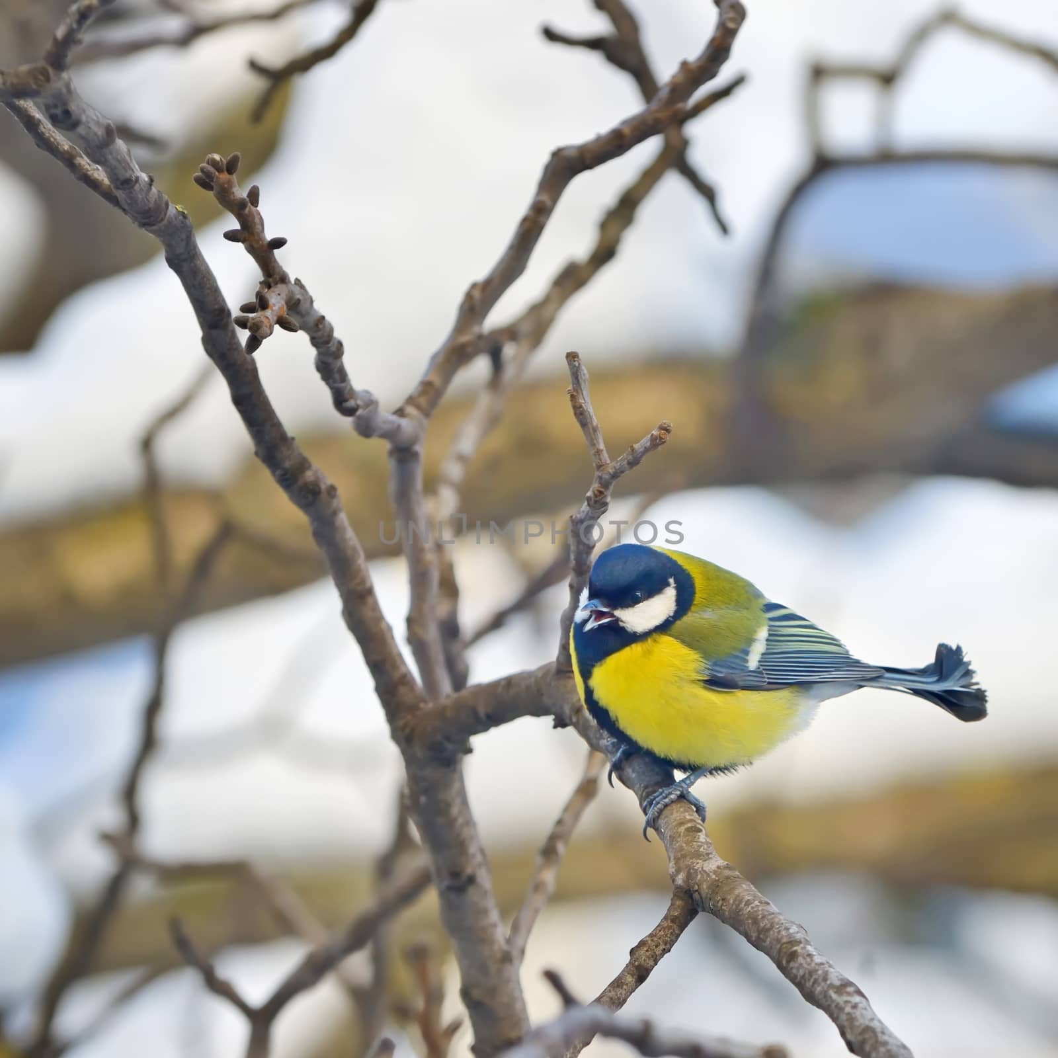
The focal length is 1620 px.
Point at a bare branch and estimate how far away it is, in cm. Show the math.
Location: (130, 802)
Endpoints: (45, 1052), (223, 523)
Size in pixels = √((223 - 45)² + (1052 - 523)²) = 558 px
Actual size ≈ 21.8 cm
Depth = focal length · actual size / size in pixels = 1620 · 21.8 / 558 = 63.3 cm
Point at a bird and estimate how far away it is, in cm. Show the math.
Location: (719, 668)
Endpoints: (572, 645), (985, 706)
Size in pixels = √((985 - 572)² + (706 - 645)²) = 417 px
Actual size ≈ 12.6 cm
Depth = focal length · actual size / size in pixels = 1620 · 12.6 / 417 = 48.9 cm
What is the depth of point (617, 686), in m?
0.463
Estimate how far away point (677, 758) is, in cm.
47.8
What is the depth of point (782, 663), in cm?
50.6
